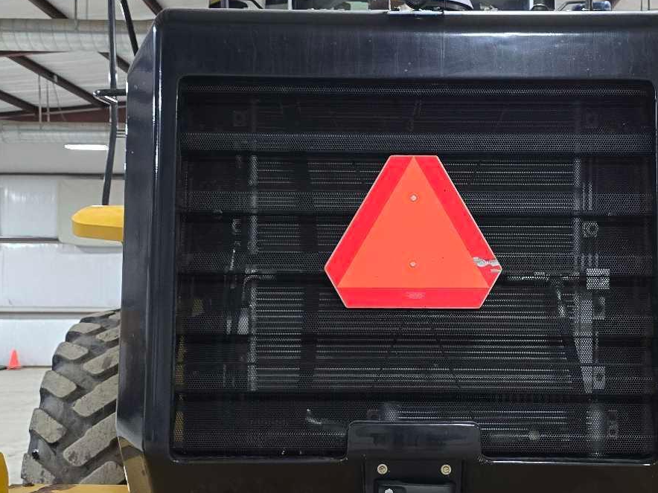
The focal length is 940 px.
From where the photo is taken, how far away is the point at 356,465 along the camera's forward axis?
8.20 feet

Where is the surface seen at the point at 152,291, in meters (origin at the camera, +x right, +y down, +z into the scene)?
(-0.46, 0.12, 2.52)

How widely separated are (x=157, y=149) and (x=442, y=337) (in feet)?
2.97

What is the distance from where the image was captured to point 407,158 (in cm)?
250

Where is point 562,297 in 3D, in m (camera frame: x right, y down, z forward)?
(0.63, 0.14, 2.48)

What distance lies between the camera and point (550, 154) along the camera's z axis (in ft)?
8.14

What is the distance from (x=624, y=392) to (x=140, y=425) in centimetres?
129

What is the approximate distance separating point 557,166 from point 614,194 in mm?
173

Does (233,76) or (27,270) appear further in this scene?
(27,270)

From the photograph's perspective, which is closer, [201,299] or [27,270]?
[201,299]

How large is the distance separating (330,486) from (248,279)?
1.97ft

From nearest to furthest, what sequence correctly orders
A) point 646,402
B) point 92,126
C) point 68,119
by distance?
point 646,402
point 92,126
point 68,119

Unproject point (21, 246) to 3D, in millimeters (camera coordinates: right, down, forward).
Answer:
(-6987, 12, 22294)

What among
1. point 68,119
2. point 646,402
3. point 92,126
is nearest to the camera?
point 646,402

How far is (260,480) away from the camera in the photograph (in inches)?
100

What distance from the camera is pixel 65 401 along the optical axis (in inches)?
149

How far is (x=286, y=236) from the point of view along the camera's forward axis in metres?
2.55

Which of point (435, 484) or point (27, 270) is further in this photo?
point (27, 270)

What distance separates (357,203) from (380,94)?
0.30 metres

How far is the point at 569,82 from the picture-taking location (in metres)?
2.45

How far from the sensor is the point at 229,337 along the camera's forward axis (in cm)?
256

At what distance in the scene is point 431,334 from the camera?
2.50m

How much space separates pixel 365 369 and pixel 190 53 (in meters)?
0.96
